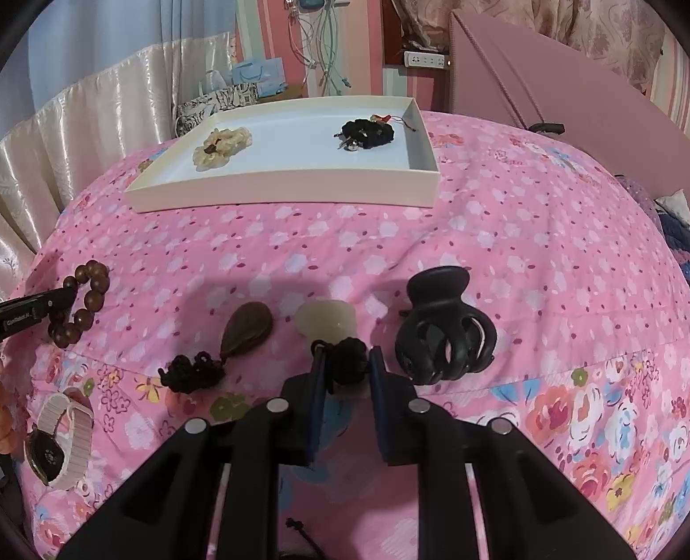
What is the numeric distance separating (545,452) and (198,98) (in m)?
0.886

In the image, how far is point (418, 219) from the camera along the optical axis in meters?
0.204

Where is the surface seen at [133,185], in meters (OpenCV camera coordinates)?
(-0.252, -0.114, 0.239)

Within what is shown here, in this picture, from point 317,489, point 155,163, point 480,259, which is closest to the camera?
point 317,489

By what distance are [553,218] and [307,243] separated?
0.726 feet

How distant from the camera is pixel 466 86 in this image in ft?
2.227

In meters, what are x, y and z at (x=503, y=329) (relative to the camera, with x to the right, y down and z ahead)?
(0.093, 0.029, 0.139)

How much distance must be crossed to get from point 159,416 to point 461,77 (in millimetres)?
1053

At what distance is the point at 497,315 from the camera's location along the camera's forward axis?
145 mm

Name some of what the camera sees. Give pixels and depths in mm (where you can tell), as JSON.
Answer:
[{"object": "pale jade pendant", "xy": [326, 320], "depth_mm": 148}, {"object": "white tray", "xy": [279, 196], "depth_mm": 222}, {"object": "cream scrunchie", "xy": [222, 147], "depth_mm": 288}, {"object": "brown teardrop pendant", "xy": [246, 331], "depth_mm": 145}, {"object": "black scrunchie", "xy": [368, 132], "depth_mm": 281}, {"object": "pink-strapped watch", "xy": [58, 439]}]

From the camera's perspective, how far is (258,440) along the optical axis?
0.191 feet

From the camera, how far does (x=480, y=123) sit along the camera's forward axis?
332mm

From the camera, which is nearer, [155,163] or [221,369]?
[221,369]

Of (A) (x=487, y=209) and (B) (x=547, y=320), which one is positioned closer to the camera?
(B) (x=547, y=320)

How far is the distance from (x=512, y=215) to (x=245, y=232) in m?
0.225

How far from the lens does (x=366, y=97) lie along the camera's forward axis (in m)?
0.338

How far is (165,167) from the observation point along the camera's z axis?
11.40 inches

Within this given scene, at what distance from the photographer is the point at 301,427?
0.218ft
